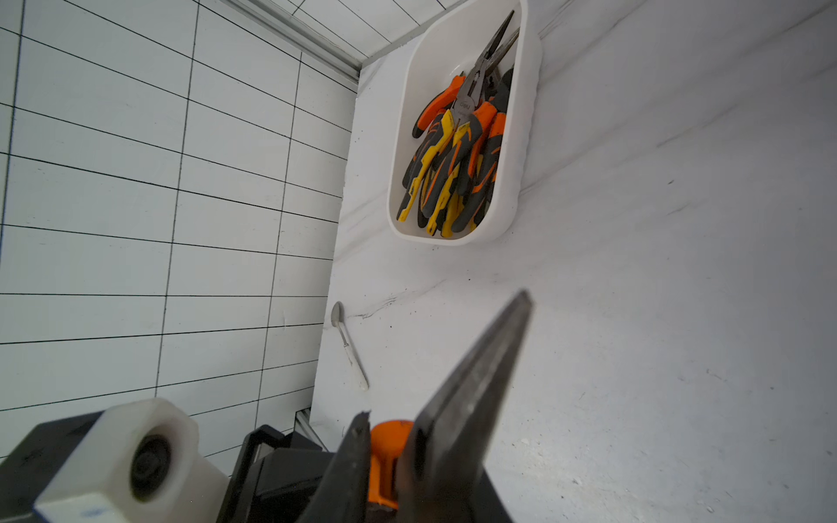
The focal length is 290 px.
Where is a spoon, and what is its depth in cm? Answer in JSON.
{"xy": [338, 324], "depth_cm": 56.2}
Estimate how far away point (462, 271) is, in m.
0.371
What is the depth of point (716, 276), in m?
0.208
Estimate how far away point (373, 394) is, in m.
0.478
